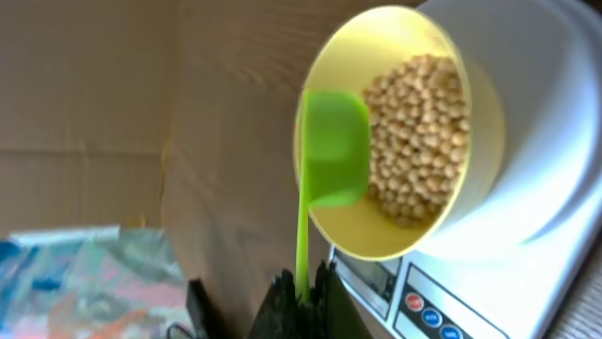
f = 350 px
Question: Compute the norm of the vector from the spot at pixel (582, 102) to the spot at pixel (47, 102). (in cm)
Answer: approximately 89.7 centimeters

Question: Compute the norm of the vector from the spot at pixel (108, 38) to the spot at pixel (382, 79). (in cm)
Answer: approximately 75.6 centimeters

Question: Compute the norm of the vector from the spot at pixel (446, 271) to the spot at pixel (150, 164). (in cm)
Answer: approximately 84.7 centimeters

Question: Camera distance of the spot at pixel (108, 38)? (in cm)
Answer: approximately 75.4 centimeters

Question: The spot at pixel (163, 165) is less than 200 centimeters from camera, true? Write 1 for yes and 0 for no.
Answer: 1

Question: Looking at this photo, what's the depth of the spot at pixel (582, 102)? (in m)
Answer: approximately 0.134 meters

